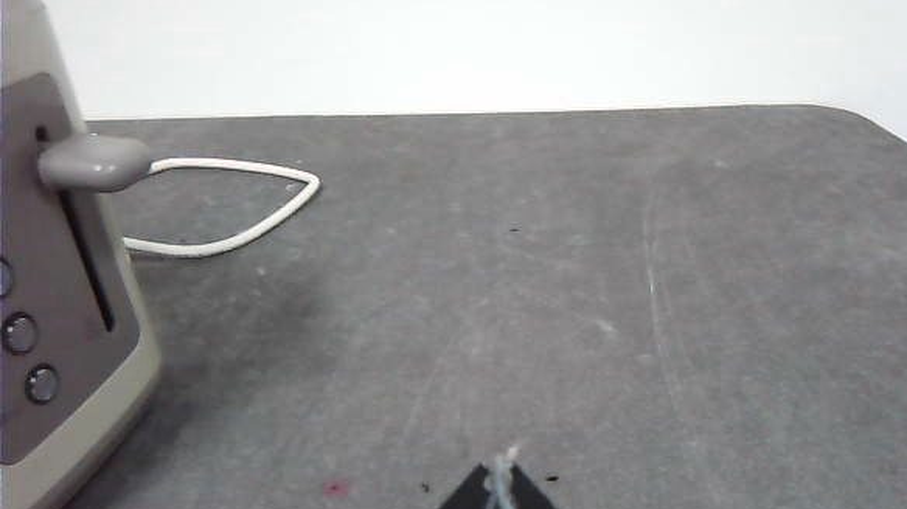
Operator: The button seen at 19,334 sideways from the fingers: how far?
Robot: My estimate is 15.8 centimetres to the left.
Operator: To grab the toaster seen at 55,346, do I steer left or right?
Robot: Left, I think.
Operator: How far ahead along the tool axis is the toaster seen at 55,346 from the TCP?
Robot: That'd be 11.1 centimetres.
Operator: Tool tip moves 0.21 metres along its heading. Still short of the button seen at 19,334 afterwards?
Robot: No
